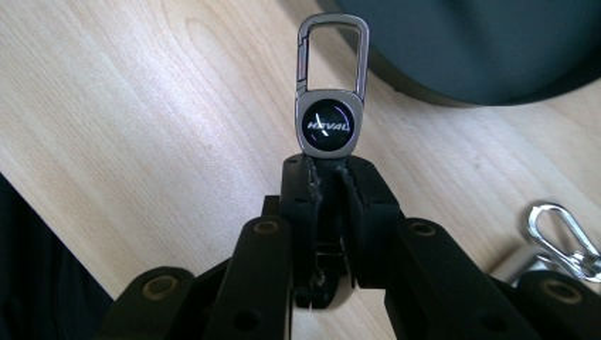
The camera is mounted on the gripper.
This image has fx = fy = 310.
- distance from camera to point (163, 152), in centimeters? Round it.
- 17 centimeters
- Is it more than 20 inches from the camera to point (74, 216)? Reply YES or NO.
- NO
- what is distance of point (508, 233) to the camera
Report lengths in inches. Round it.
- 7 inches
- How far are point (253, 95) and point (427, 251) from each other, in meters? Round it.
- 0.12 meters
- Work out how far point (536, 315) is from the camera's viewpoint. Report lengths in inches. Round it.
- 2 inches
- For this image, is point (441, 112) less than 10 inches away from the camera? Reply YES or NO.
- YES
